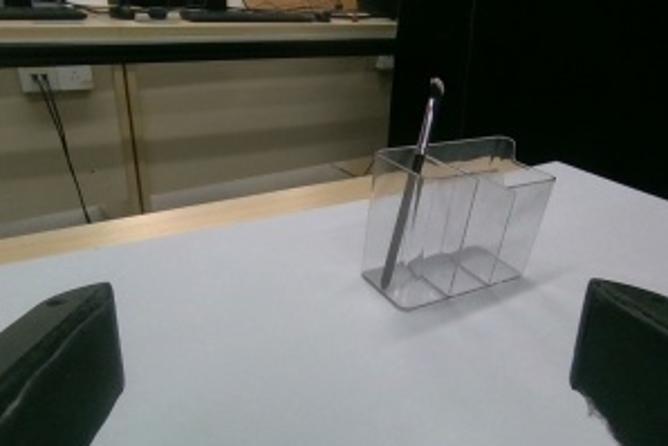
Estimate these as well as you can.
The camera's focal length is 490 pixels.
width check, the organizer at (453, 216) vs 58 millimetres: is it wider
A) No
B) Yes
B)
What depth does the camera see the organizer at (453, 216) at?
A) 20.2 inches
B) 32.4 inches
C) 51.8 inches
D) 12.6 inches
D)
